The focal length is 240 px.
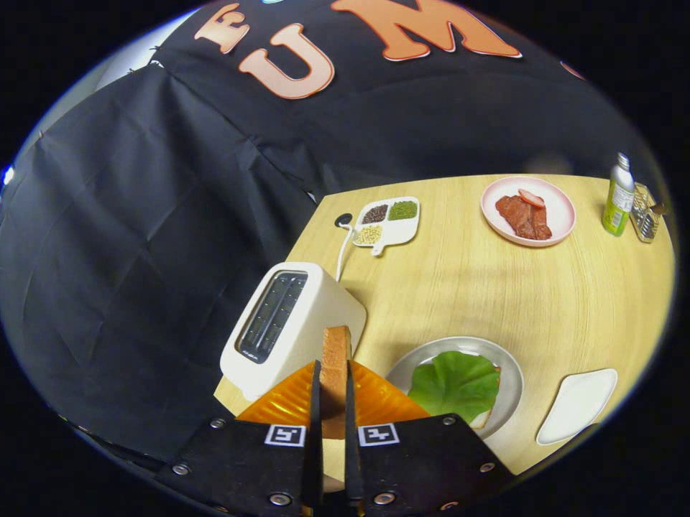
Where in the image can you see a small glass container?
(645, 212)

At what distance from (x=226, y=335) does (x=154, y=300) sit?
0.351 meters

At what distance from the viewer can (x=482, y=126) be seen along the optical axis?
434 millimetres

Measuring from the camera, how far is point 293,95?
573mm

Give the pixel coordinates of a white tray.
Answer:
[577, 406]

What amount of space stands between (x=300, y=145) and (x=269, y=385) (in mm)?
936

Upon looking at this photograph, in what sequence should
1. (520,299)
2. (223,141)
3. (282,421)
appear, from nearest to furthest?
(282,421)
(520,299)
(223,141)

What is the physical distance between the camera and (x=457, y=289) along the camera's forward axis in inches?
14.22

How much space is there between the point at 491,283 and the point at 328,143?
74.7 cm

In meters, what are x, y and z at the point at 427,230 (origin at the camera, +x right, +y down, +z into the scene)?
(0.176, -0.071, 0.482)

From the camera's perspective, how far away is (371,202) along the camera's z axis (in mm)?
658

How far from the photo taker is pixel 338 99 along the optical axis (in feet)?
1.795

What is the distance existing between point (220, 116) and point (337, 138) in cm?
52.1

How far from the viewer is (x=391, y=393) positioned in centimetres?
9.4

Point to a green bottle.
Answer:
[618,195]

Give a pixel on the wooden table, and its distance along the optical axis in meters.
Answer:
[514,294], 0.295 meters

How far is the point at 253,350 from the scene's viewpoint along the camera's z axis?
0.886 ft

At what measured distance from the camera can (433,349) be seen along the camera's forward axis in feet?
0.972

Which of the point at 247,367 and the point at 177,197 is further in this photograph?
the point at 177,197

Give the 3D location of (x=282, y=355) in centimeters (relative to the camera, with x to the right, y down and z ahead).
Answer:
(-7.0, 12.6, 23.8)

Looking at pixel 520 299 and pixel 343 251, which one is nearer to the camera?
pixel 520 299

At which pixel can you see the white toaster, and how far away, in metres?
[292,327], 0.258 metres

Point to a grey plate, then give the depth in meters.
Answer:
(510,373), 0.210 meters
